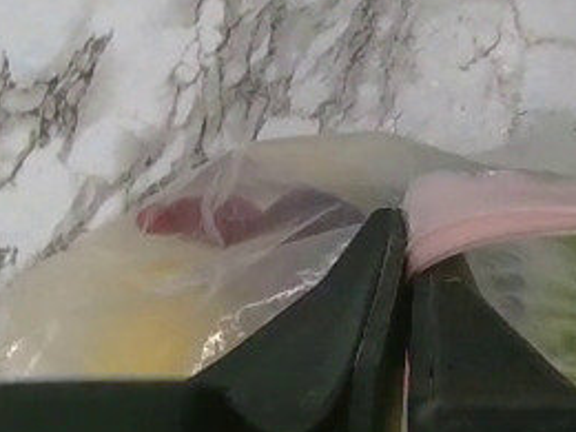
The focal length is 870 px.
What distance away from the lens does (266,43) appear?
1.549 feet

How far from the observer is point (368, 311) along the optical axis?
3.94 inches

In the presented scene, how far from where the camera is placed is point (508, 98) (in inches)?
17.42

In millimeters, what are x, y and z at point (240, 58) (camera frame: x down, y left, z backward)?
(-85, 25, -473)

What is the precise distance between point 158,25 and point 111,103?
4.9 centimetres

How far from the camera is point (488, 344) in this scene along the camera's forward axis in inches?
3.49

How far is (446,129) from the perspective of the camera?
0.444 m

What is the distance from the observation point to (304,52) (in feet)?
1.533

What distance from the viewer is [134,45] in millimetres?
484

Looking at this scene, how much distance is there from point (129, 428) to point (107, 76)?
0.464 metres

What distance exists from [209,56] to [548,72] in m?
0.182

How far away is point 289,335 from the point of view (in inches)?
3.76

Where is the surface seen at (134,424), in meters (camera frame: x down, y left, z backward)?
(0.008, 0.006, -0.035)

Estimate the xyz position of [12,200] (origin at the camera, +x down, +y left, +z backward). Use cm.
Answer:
(-0.9, 13.8, -47.5)

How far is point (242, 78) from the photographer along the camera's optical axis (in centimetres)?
47.0
